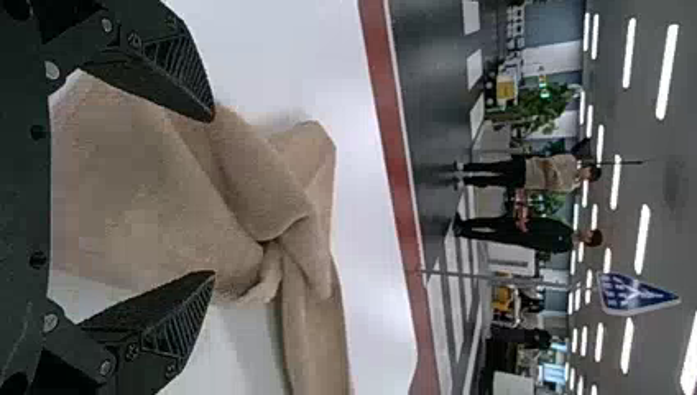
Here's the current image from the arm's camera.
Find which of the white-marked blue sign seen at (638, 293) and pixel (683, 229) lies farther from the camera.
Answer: Pixel (683, 229).
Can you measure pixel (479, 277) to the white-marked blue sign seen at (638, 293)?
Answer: 3.9 feet.
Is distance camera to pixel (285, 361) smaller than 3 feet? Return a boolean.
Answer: True
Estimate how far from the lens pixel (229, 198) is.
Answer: 0.9 feet.
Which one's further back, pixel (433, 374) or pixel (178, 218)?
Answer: Pixel (433, 374).
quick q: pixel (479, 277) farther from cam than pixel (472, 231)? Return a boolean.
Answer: False
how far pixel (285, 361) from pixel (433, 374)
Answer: 14.5 feet.
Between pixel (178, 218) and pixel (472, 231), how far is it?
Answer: 16.9 feet.
